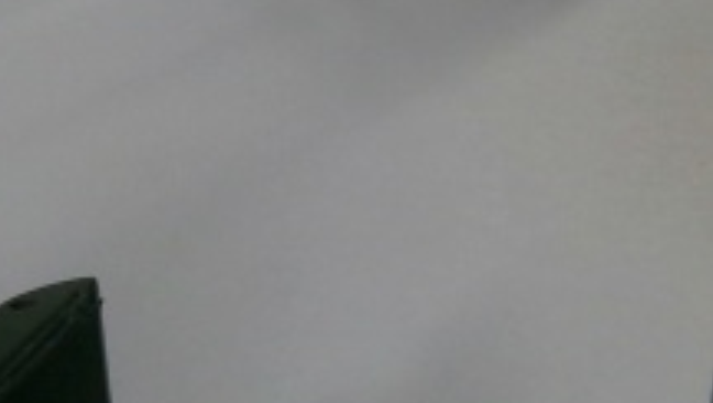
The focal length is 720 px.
Query: Where along the depth axis is the spot at pixel column 417, row 285, counting from the camera? (Unit: millimetres) A rough figure will do. Leave out the unit.
Result: 172
Query: quick q: the spot at pixel column 189, row 94 under 100 millimeters from the cam? (yes/no)
Result: no
Query: Given 400 millimeters, is the spot at pixel column 675, row 256 nearer the camera than that? (yes/no)
Result: yes
Query: In the actual world, the spot at pixel column 694, row 381 is how far from the spot at pixel column 628, row 378? (Unit: millimetres) A rough figure will do. Leave out the unit.
Result: 15
Query: Please determine how far apart the spot at pixel column 533, row 37 and the spot at pixel column 189, row 94 are. (Unit: millimetres) A rough figure will do. Leave out the unit.
Result: 112
Query: So which is further, the spot at pixel column 533, row 37 or the spot at pixel column 47, row 206?
Result: spot at pixel column 533, row 37
Query: Quick one: depth of the spot at pixel column 628, row 378? (Unit: millimetres) A rough figure will do. Leave out the unit.
Result: 159
